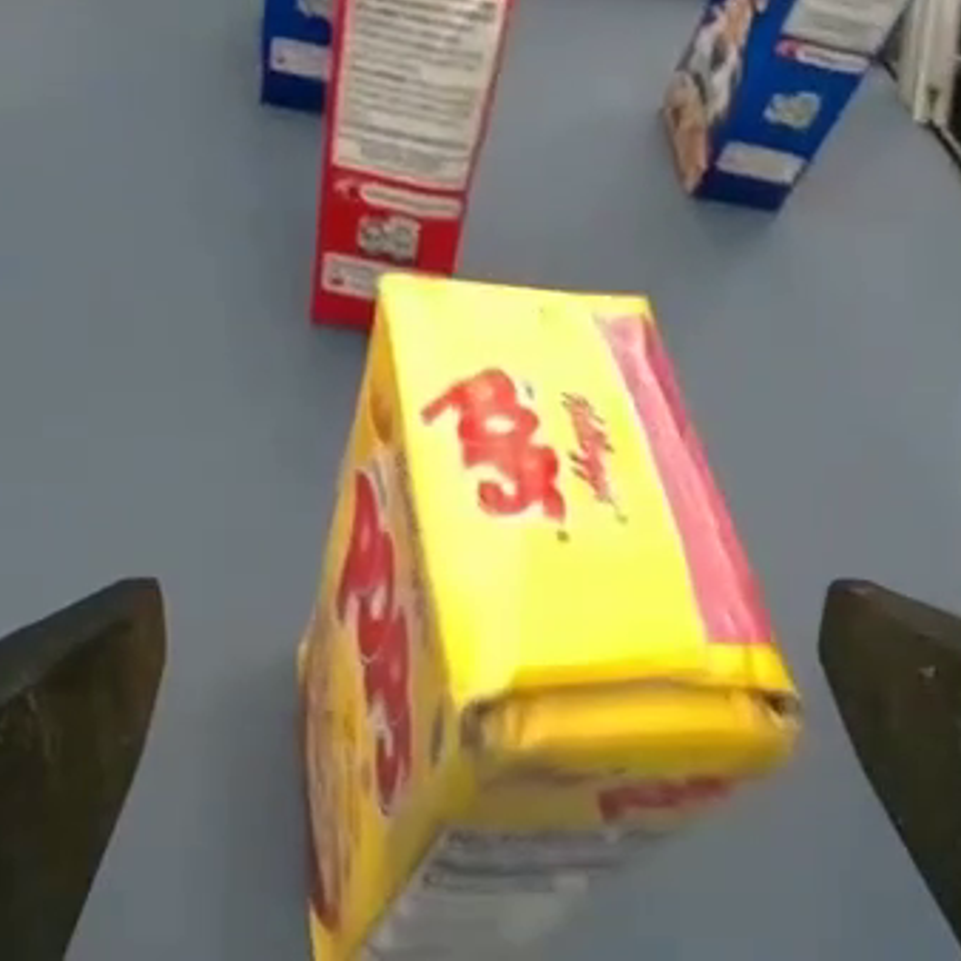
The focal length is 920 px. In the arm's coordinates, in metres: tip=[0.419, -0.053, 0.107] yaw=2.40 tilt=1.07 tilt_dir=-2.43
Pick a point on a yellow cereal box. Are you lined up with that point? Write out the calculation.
Yellow cereal box: pixel (550, 692)
Spot straight below the gripper: (499, 618)
Offset right in the picture ≈ 0.002 m
Offset up in the picture ≈ -0.014 m
Picture right, in the arm's axes = (cos(yaw), sin(yaw)) = (cos(2.40), sin(2.40)) = (-0.737, 0.675)
Picture up, in the arm's axes = (-sin(yaw), cos(yaw)) = (-0.675, -0.737)
Move = offset right × picture right + offset up × picture up = 0.002 × (-0.737, 0.675) + (-0.014) × (-0.675, -0.737) = (0.008, 0.012) m
Target = tip + move = (0.419, -0.053) + (0.008, 0.012) = (0.427, -0.041) m
Length of the move = √(0.008² + 0.012²) = 0.014 m
Lined up (within 0.02 m)? 0.014 < 0.02, so yes
